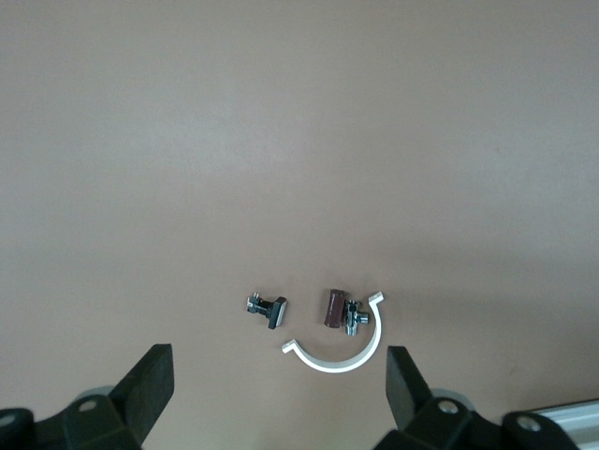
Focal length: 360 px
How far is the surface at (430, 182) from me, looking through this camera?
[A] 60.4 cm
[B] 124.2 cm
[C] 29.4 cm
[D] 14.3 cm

A

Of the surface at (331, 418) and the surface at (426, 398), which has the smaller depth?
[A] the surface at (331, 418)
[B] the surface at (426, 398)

B

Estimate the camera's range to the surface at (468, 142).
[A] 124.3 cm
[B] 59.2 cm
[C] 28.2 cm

B

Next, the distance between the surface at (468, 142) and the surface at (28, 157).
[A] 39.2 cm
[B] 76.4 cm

B

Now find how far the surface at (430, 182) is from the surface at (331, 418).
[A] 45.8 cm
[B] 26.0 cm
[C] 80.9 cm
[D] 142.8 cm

A

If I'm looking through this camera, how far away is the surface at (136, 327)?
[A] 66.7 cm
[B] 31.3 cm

A

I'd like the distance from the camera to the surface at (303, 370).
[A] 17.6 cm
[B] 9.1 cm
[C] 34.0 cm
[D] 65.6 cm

D

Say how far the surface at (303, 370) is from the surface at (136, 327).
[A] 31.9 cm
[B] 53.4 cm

A

